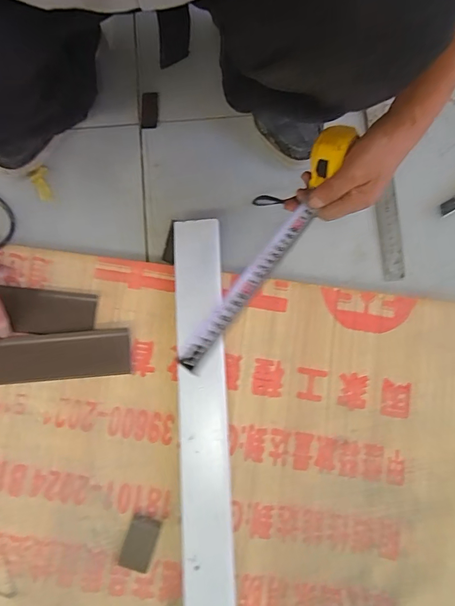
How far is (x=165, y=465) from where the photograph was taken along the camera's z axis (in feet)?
1.723

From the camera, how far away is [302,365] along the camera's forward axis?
0.538 metres

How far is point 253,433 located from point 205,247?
0.814ft

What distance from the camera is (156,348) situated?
543 mm

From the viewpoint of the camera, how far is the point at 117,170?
23.49 inches

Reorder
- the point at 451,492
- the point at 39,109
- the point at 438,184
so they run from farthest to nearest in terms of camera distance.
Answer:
1. the point at 438,184
2. the point at 451,492
3. the point at 39,109

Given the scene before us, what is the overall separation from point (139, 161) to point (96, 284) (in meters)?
0.189

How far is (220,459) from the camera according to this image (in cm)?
51.7

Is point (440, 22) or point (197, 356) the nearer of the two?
point (440, 22)

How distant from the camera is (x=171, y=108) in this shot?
23.43 inches

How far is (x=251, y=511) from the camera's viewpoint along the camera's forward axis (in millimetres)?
517

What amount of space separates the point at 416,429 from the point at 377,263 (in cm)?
22.2

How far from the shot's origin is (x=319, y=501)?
20.37 inches

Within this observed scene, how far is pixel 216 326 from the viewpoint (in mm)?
401

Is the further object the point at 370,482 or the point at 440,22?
the point at 370,482

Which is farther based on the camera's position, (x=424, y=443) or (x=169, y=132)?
(x=169, y=132)

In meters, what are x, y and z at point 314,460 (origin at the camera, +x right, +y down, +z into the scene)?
(0.110, 0.197, 0.524)

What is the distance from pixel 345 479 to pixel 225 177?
431 mm

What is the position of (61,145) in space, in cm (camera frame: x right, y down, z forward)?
(-24.0, -23.0, 60.4)

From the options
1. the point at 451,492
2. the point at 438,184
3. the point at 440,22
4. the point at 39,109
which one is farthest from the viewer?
the point at 438,184

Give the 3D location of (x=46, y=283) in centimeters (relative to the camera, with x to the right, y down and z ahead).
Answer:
(-23.9, -2.7, 55.5)

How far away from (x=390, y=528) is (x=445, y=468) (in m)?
0.102

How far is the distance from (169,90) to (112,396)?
1.428 feet
